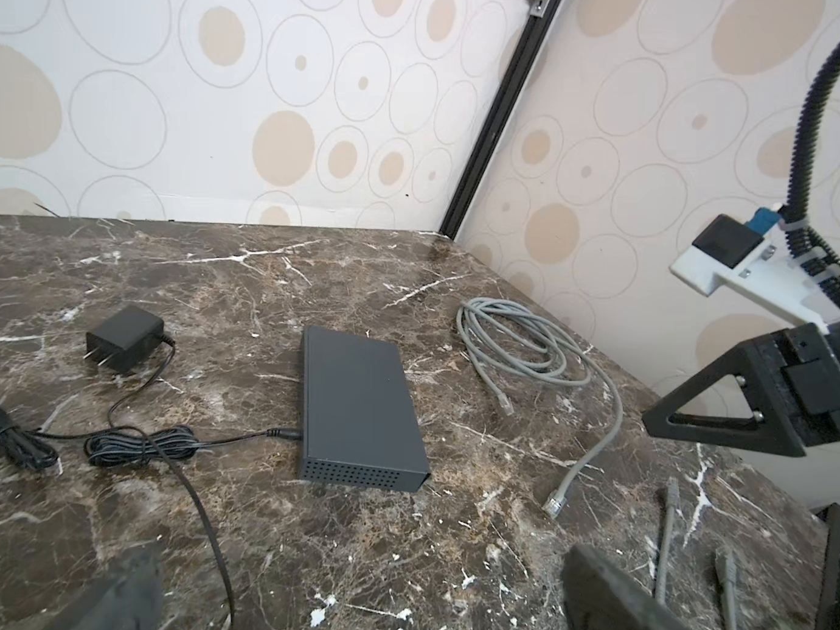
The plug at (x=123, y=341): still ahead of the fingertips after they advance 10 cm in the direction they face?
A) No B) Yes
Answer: B
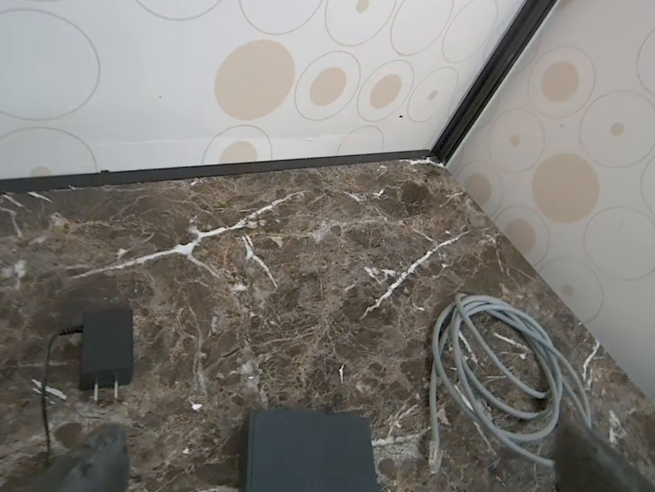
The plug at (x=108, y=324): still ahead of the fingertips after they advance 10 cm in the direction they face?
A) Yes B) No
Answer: A
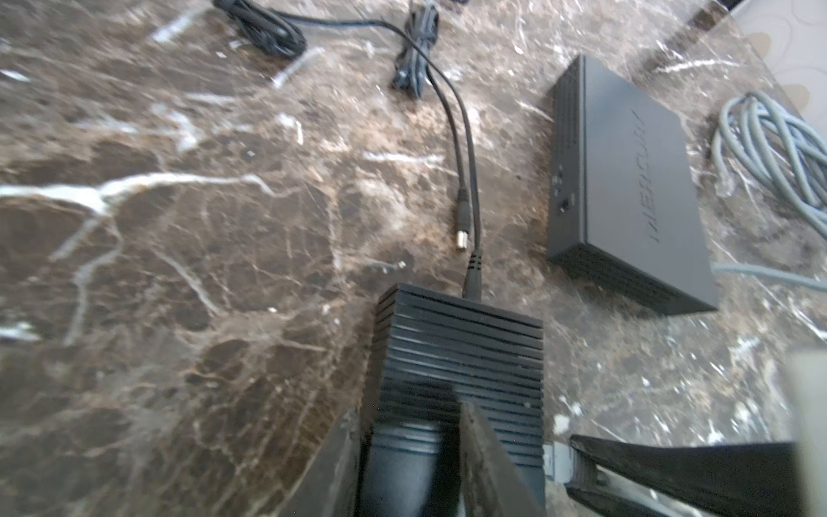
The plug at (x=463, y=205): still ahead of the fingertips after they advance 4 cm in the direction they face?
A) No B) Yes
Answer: B
